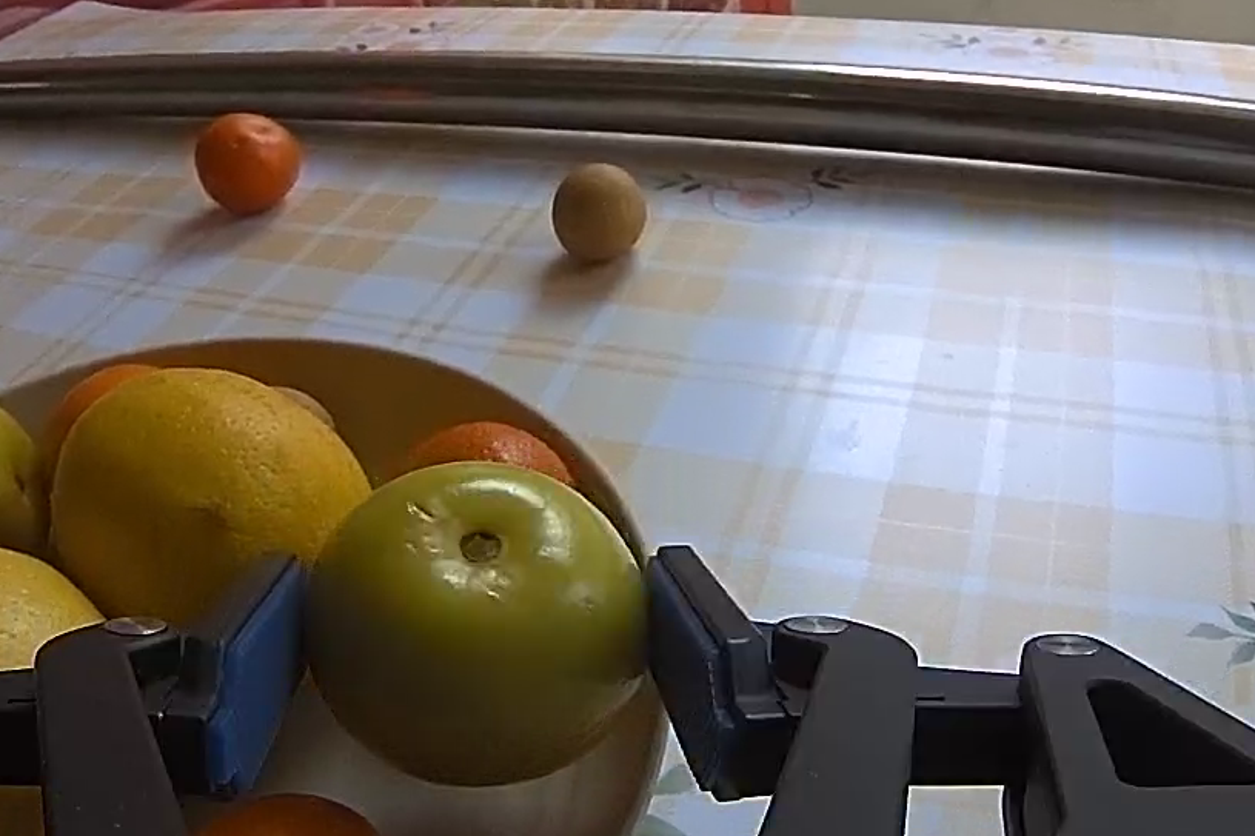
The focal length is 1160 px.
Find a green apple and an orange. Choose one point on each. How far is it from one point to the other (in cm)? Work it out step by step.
Green apple: at (473, 607), depth ≈ 12.2 cm
Orange: at (242, 154), depth ≈ 37.7 cm
Offset in the image plane ≈ 11.4 cm
Depth offset = 37.7 − 12.2 = 25.5 cm
Total distance = √(offset in the image plane² + depth offset²) = √(11.4² + 25.5²) = 27.9 cm
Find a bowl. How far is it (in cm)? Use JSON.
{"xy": [525, 835], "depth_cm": 16.9}
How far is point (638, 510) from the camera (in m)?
0.240
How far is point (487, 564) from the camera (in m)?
0.126
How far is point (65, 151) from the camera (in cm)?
47.6
